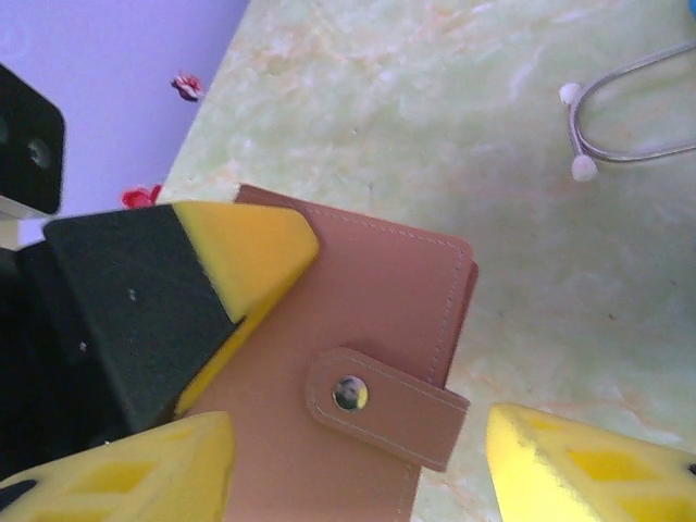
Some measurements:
Relative to the camera, is the holder at (359, 315) nearer than the surface at (336, 77)?
Answer: Yep.
How far back from the lens is the surface at (350, 19) (cm)? Number only.
Answer: 41.1
Tell me how far into the scene the surface at (69, 50) sits, measured from the camera. In cm, please. Number only.
Answer: 48.1
Camera-to-surface at (672, 252) range (cm)? Number only.
Answer: 20.0
Where along the depth axis is the surface at (81, 76), counting from the camera (cm)? Number only.
Answer: 49.6
